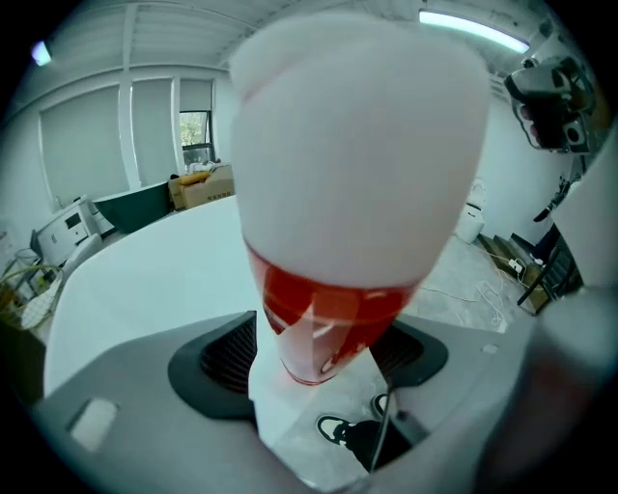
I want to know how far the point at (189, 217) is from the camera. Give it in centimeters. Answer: 51.1
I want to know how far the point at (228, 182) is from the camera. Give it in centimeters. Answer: 182.9
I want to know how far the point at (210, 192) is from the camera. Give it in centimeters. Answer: 170.5
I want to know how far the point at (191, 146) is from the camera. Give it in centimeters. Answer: 210.6
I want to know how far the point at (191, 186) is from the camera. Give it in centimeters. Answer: 148.3
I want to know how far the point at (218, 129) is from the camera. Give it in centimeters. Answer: 217.1
